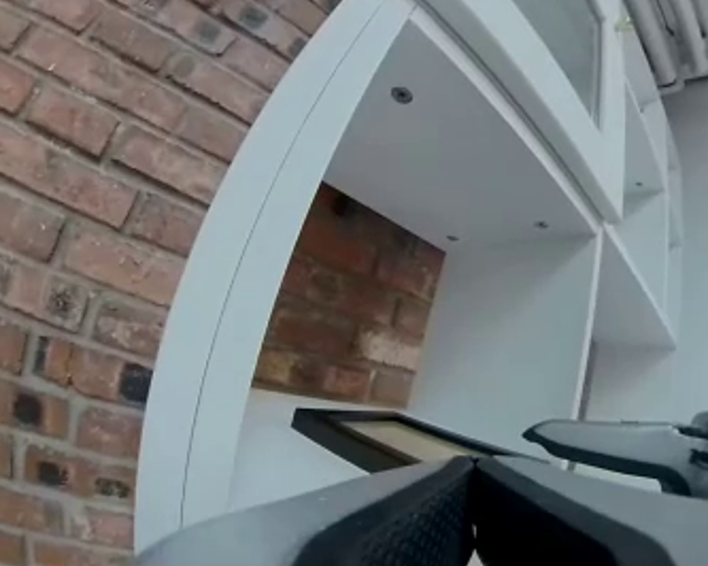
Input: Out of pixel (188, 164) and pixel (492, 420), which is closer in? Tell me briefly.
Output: Going with pixel (492, 420).
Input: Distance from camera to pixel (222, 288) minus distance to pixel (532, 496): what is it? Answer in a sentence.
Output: Pixel (222, 288) sits 4.2 cm further back.
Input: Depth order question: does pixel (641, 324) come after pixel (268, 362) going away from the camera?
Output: Yep.
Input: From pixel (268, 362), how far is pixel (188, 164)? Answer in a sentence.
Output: It comes to 25.0 cm.
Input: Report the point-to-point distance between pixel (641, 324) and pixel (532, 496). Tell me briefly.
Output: 67.9 cm or so.
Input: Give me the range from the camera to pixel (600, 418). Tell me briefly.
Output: About 67.8 cm from the camera.
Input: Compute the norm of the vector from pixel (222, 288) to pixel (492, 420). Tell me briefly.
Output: Roughly 28.8 cm.
